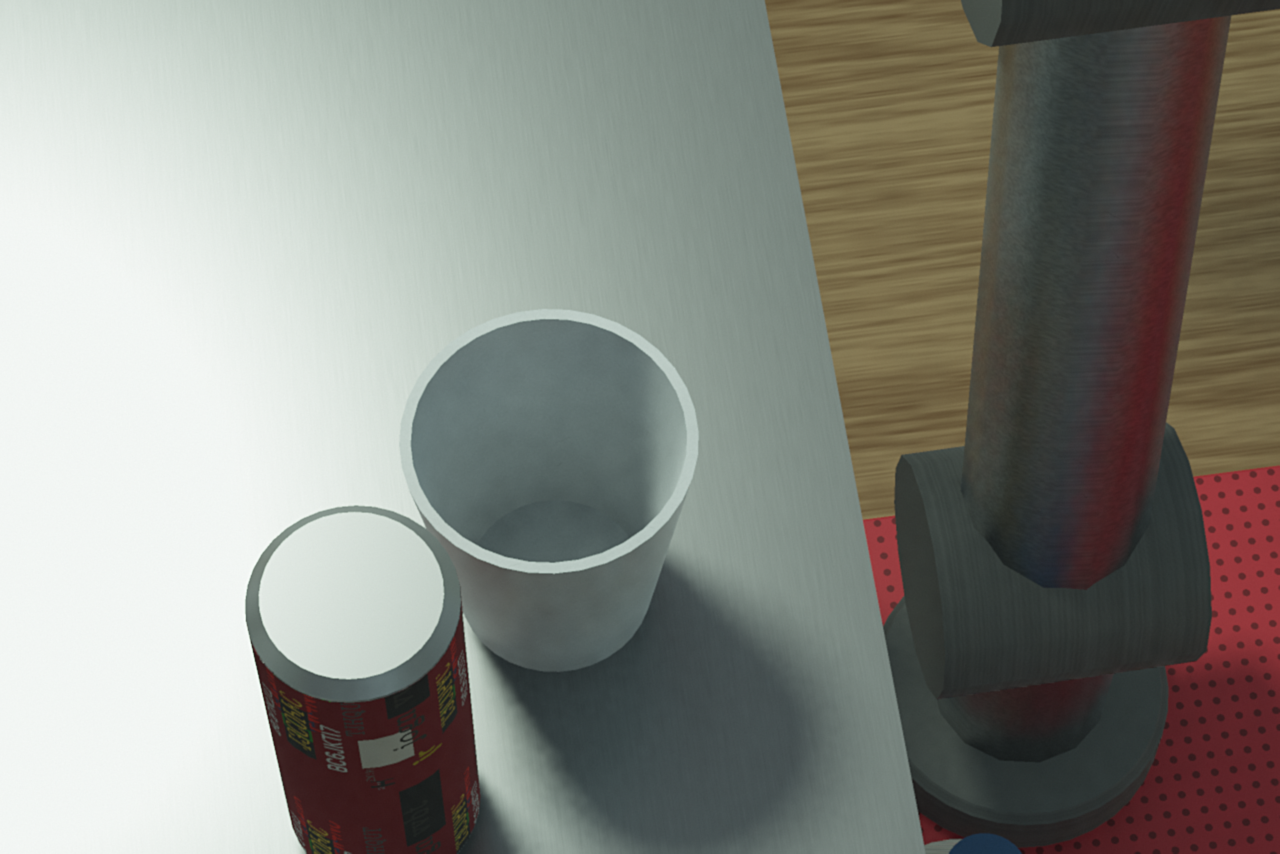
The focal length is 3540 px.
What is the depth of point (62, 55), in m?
1.098
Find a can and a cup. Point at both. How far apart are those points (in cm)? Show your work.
Can: at (366, 683), depth ≈ 85.2 cm
Cup: at (551, 479), depth ≈ 101.2 cm
Offset in the image plane ≈ 6.2 cm
Depth offset = 101.2 - 85.2 = 16.0 cm
Distance = √(offset in the image plane² + depth offset²) = √(6.2² + 16.0²) = 17.2 cm
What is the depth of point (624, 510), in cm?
100.8
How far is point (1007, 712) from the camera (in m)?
1.529
